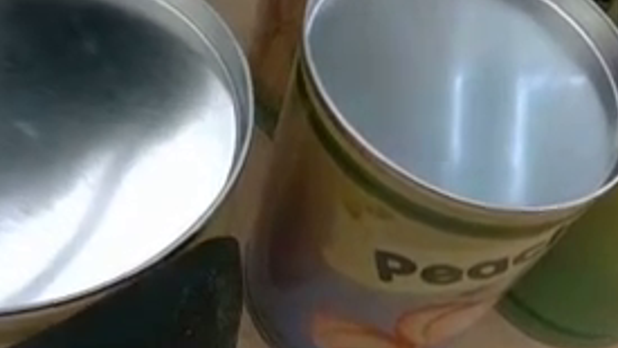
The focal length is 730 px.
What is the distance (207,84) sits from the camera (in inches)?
4.84

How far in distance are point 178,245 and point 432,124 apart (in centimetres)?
4.8

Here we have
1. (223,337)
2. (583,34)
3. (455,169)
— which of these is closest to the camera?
(223,337)

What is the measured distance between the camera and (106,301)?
0.09 meters

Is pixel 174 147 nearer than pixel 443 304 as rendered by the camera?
Yes

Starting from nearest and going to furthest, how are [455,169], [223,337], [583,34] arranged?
[223,337], [455,169], [583,34]

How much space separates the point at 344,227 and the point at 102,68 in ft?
0.17

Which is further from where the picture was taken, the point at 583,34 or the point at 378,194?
the point at 583,34

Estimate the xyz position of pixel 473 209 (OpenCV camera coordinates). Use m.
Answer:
(0.027, 0.006, 0.118)

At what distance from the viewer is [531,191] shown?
121mm

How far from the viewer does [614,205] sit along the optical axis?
15.7cm

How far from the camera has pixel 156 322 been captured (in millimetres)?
82

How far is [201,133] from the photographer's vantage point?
4.63 inches

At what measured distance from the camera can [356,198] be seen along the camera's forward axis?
0.423ft

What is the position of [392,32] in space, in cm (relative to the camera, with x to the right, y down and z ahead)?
(1.6, -2.7, 13.7)

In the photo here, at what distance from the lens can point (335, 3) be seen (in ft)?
0.45

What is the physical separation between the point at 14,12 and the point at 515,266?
0.324ft

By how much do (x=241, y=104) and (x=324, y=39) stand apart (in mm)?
21

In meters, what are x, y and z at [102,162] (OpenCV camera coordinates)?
(-0.030, -0.002, 0.112)

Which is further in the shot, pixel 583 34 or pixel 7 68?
pixel 583 34

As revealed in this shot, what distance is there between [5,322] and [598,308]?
0.465ft

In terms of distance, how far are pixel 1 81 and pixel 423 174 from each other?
0.07 meters

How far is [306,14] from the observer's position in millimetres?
131
